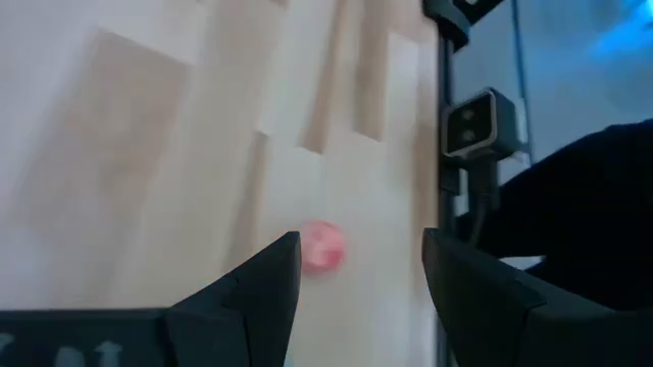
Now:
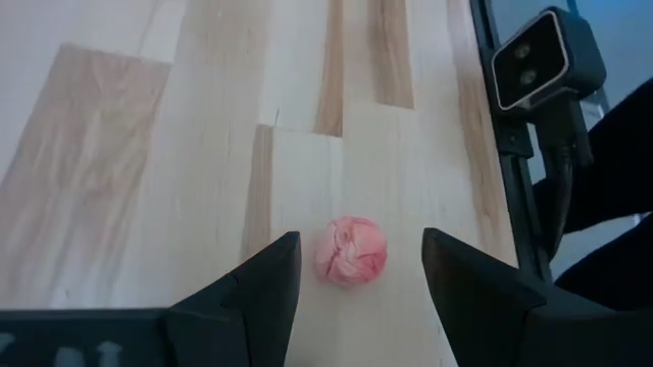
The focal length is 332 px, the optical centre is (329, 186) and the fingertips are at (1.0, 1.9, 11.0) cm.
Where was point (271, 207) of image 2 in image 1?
[260, 206]
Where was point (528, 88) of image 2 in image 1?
[467, 143]
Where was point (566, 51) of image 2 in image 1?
[496, 124]
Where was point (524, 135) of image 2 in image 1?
[458, 177]
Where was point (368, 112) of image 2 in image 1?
[346, 138]
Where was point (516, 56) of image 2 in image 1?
[464, 117]
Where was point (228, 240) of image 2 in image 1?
[220, 233]
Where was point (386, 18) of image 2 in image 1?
[371, 63]
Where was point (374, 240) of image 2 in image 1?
[338, 240]
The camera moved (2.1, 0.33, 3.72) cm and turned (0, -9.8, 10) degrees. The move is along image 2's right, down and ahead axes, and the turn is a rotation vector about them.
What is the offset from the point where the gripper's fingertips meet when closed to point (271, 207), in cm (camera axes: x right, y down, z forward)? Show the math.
Same point in image 1: (260, 206)
Lens distortion: small
Without the rotation = (260, 206) rotated by (0, 9.8, -10) degrees = (322, 212)
Parallax in x = 322 - 271 = 51 px
Pixels from centre = 322 - 329 = -7 px
Depth = (focal length * move right - pixels from centre * move ahead) / parallax = (332 * 2.1 - (-7) * 3.72) / 51 = (697.2 - (-26.04)) / 51 = 723.24 / 51 = 14.2 cm
Right of the camera = (x - centre x) * depth / focal length = (271 - 329) * 14.2 / 332 = -2.5 cm
Down from the camera = (y - centre y) * depth / focal length = (207 - 186) * 14.2 / 332 = 0.9 cm
From the fingertips = (right, down, depth) - fingertips = (-2.5, 0.9, 14.2) - (1.0, 1.9, 11.0) = (-3.5, -1.0, 3.2) cm
Would closing now pinch that exact spot? no
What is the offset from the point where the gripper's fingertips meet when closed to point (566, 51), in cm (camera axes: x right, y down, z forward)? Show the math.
Same point in image 1: (496, 124)
Lens distortion: small
Without the rotation = (496, 124) rotated by (0, 9.8, -10) degrees = (559, 81)
Parallax in y = 81 - 51 = 30 px
Pixels from centre = 81 - 186 = -105 px
Depth = (focal length * move down - pixels from centre * move ahead) / parallax = (332 * 0.33 - (-105) * 3.72) / 30 = (109.56 - (-390.6)) / 30 = 500.16 / 30 = 16.7 cm
Right of the camera: about 12.1 cm
Down from the camera: about -6.9 cm
From the fingertips = (right, down, depth) - fingertips = (12.1, -6.9, 16.7) - (1.0, 1.9, 11.0) = (11.1, -8.8, 5.7) cm
Would closing now pinch that exact spot? no
